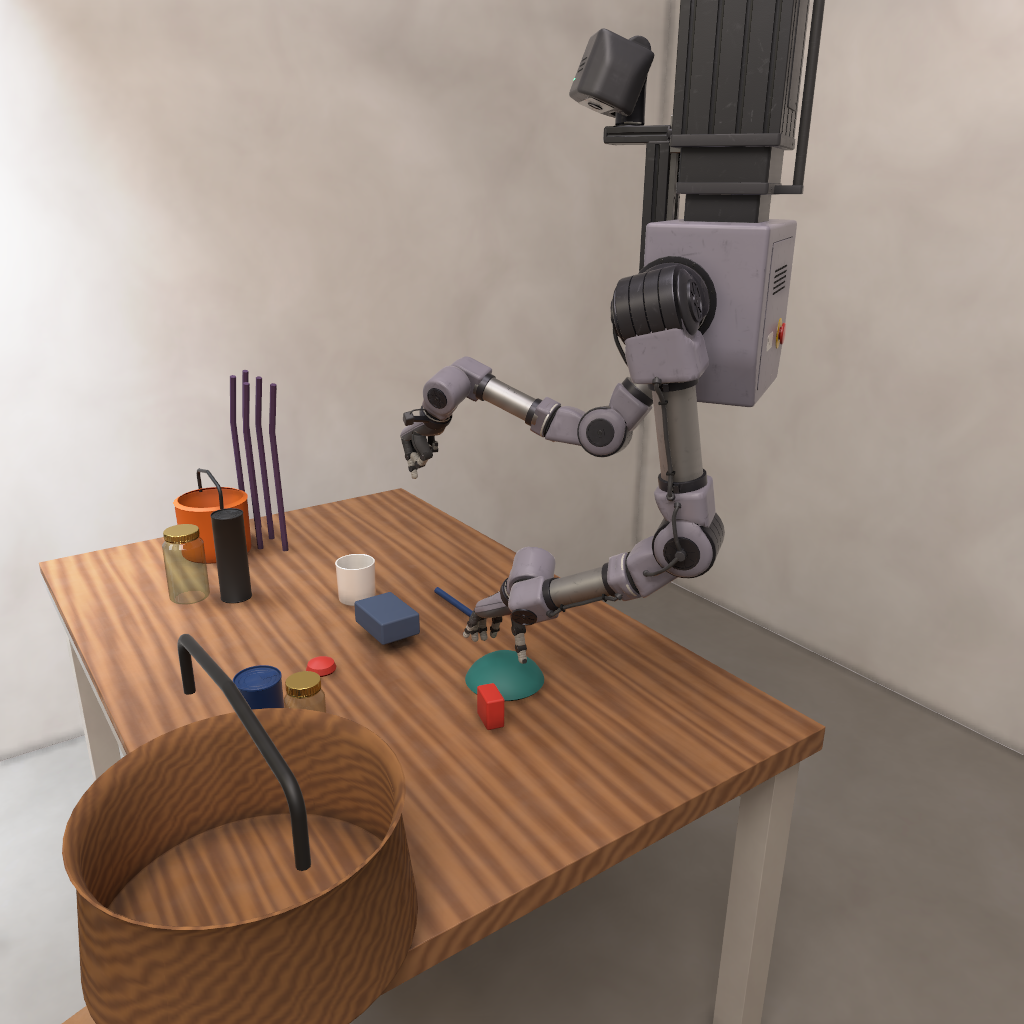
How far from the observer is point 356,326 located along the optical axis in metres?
2.96

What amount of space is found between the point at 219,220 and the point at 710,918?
93.58 inches

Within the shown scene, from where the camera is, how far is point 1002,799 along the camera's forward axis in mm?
2566

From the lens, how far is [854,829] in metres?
2.44

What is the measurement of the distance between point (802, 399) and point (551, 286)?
104.9 cm

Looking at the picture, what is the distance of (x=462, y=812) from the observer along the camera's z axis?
4.405 ft

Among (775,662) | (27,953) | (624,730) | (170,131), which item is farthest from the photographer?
(775,662)

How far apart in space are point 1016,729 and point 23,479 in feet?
10.31

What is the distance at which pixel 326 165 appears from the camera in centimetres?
274.3

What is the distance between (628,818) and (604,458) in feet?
8.55

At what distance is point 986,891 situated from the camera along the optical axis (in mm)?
2229

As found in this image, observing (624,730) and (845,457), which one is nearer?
(624,730)

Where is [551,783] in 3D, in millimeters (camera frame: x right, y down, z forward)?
(64, 443, 1410)

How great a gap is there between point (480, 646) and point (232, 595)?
61.1cm

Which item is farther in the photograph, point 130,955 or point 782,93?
point 782,93

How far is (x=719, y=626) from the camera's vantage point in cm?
356.6

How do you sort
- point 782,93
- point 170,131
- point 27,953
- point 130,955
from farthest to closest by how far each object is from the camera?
point 170,131
point 27,953
point 782,93
point 130,955

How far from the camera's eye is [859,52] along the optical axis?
2.75 metres

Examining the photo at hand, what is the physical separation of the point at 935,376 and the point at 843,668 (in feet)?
3.75

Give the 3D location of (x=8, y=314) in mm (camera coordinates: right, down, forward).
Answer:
(-1375, -539, 2361)

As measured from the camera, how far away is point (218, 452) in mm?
2812

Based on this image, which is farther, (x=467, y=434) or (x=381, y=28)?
(x=467, y=434)

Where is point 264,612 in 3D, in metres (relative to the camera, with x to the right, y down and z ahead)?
(-0.562, 0.228, 1.965)
